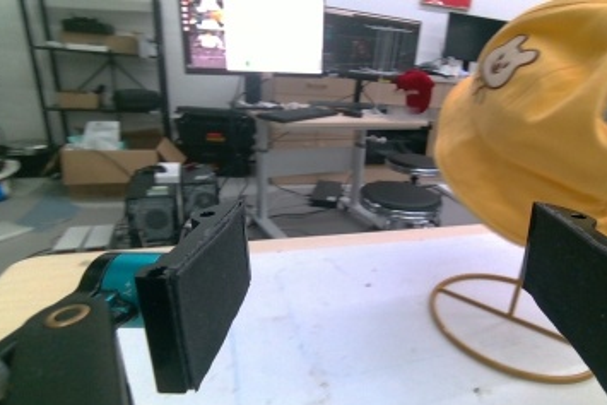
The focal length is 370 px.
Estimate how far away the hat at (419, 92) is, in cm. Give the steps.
Actual size ~ 19.2 cm
Endpoints: (407, 70), (427, 106)
Apparent size = sqrt((427 - 407)**2 + (106 - 70)**2) = 41 px
Distance from the camera = focal length * actual size / apparent size = 370 * 19.2 / 41 = 173.3 cm
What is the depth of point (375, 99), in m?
2.142
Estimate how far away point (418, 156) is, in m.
2.013
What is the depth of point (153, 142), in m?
2.460
